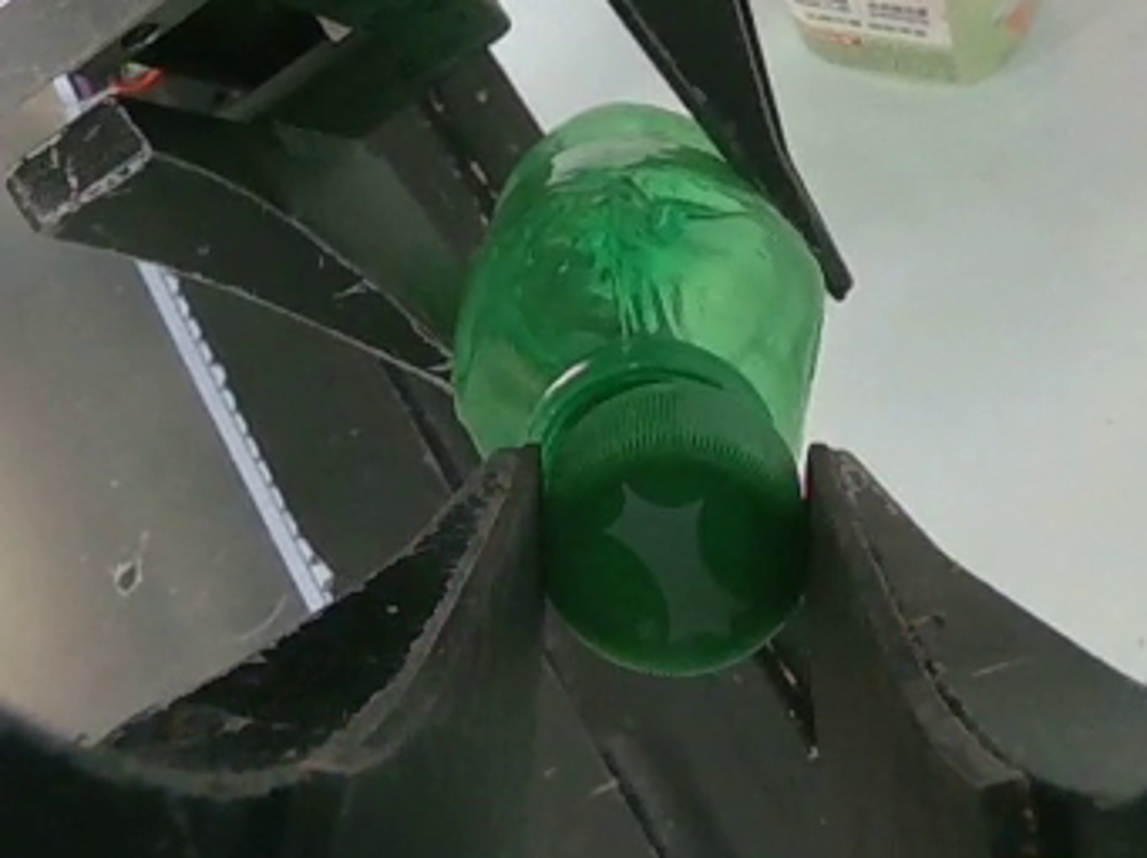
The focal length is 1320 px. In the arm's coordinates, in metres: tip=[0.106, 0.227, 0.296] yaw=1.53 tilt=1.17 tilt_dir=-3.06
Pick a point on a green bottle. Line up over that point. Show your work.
Green bottle: at (667, 415)
Where the gripper would land: (939, 597)
Gap right in the picture ~ 0.004 m
Gap up in the picture ~ 0.003 m
Picture right, in the arm's axes = (cos(yaw), sin(yaw)) = (cos(1.53), sin(1.53)) = (0.041, 0.999)
Picture up, in the arm's axes = (-sin(yaw), cos(yaw)) = (-0.999, 0.041)
Move = gap right * picture right + gap up * picture up = 0.004 * (0.041, 0.999) + 0.003 * (-0.999, 0.041) = (-0.003, 0.004) m
Goal = tip + move = (0.106, 0.227) + (-0.003, 0.004) = (0.103, 0.231) m
Length of the move = sqrt((-0.003)**2 + 0.004**2) = 0.005 m
Lined up before the move (within 0.02 m)? 0.005 < 0.02, so yes
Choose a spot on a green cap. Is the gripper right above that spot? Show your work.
Green cap: at (677, 516)
Where the gripper would land: (939, 597)
Gap right in the picture ~ 0.005 m (measured in the arm's xy plane; from this camera angle, the point appears left of the landing spot)
Gap up in the picture ~ -0.007 m (measured in the arm's xy plane; from this camera angle, the point appears above the landing spot)
Picture right, in the arm's axes = (cos(yaw), sin(yaw)) = (cos(1.53), sin(1.53)) = (0.041, 0.999)
Picture up, in the arm's axes = (-sin(yaw), cos(yaw)) = (-0.999, 0.041)
Move = gap right * picture right + gap up * picture up = 0.005 * (0.041, 0.999) + (-0.007) * (-0.999, 0.041) = (0.007, 0.005) m
Goal = tip + move = (0.106, 0.227) + (0.007, 0.005) = (0.113, 0.232) m
Length of the move = sqrt(0.007**2 + 0.005**2) = 0.009 m
Lined up (within 0.02 m)? 0.009 < 0.02, so yes
